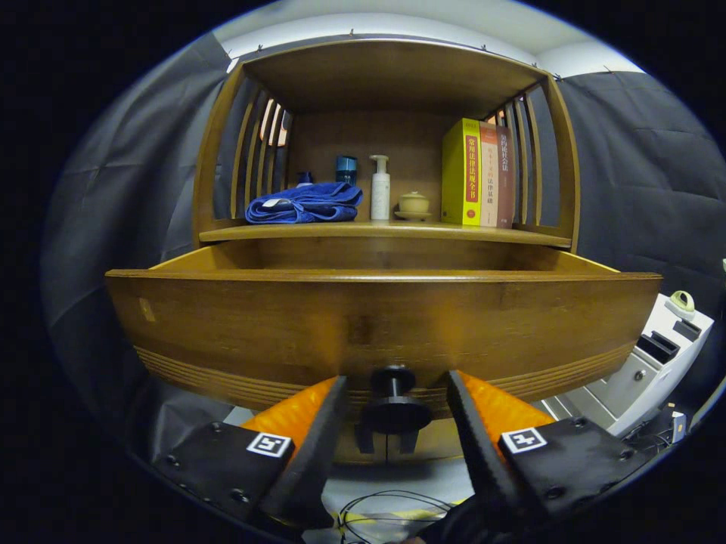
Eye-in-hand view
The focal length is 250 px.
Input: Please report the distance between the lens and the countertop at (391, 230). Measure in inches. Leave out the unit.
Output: 11.6
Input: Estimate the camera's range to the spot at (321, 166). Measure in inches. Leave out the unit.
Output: 25.0
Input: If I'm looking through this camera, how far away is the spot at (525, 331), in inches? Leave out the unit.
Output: 5.2
